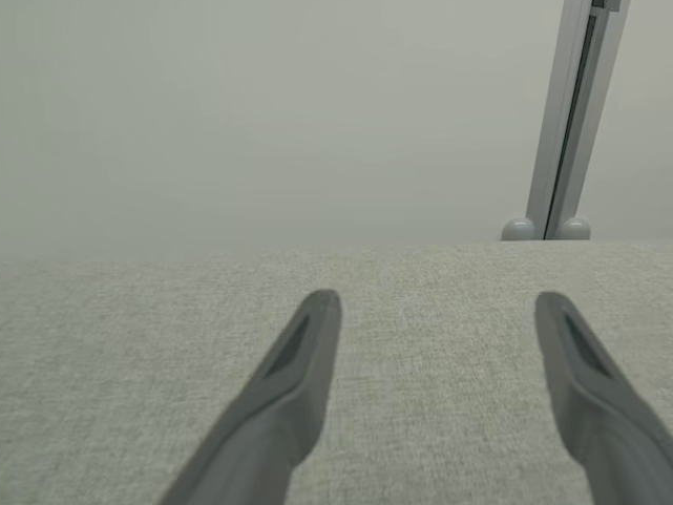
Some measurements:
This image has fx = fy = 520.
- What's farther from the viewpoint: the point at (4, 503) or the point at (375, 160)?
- the point at (375, 160)
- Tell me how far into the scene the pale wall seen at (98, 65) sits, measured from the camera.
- 51.3 cm
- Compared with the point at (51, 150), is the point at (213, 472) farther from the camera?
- no
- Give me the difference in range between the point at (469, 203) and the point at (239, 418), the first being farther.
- 48.7 cm
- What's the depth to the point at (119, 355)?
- 20.2 cm
